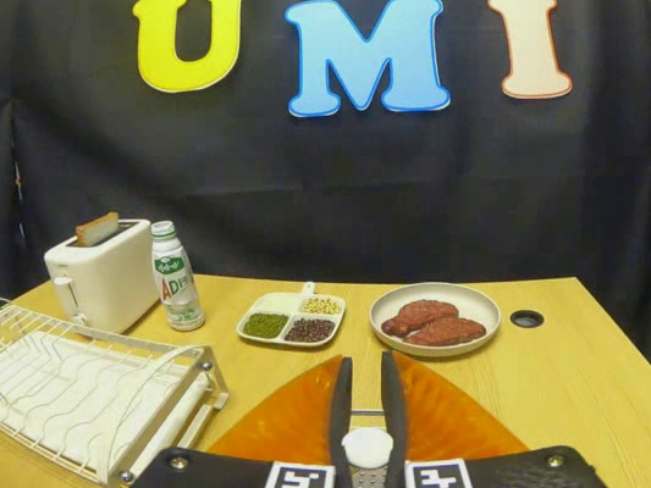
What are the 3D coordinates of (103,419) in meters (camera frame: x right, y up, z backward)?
(-0.271, -0.247, -0.382)

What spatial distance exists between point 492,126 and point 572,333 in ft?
1.616

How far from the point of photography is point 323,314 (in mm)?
629

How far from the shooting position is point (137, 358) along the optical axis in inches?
19.85

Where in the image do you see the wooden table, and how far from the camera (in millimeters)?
[594, 431], 309 millimeters

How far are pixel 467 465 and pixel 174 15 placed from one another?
99.5 cm

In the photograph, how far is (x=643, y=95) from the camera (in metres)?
0.607

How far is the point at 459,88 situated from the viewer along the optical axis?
0.719 metres

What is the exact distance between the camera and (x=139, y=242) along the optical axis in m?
0.636

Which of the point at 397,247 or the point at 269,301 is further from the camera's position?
the point at 397,247

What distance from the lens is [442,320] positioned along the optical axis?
0.569m

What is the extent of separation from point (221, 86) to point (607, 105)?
844 mm

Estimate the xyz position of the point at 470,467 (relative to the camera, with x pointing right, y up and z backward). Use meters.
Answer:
(0.029, -0.057, -0.070)

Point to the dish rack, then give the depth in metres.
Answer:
[67, 381], 0.440 metres

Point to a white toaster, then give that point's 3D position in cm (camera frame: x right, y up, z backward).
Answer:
(101, 273), at (-33.9, -6.1, -54.0)

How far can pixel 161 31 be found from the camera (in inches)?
29.15

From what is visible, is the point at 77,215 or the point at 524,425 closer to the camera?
the point at 524,425

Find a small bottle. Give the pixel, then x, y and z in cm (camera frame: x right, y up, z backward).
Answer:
[178,276], at (-22.1, -6.0, -57.5)

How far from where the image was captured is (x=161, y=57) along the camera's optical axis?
0.762 m

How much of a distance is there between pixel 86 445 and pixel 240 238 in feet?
2.050

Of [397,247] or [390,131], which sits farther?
[397,247]
